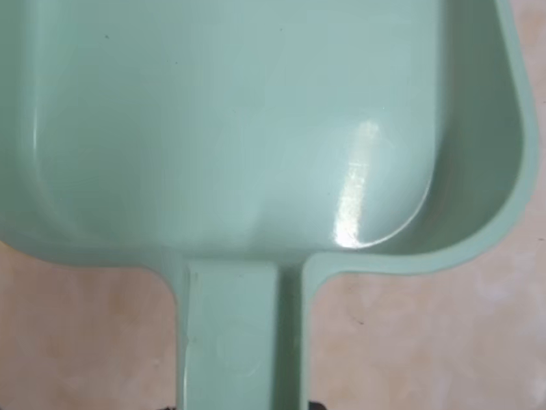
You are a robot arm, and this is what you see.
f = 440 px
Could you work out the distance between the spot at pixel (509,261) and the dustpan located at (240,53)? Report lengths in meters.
Somewhere around 0.258 m.
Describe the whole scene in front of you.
A pale green, shiny scoop-shaped object with raised, rounded sides fills most of the view, and its handle runs down to the bottom edge. It looks like a dustpan, with a few tiny dark specks on its surface and a bright streak of reflected light. Beneath it is a pinkish-beige surface that looks like a tiled floor.
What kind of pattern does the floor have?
Mottled, marble-like
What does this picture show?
It shows a close-up from above of what looks like a light green plastic dustpan over a pinkish-beige floor.
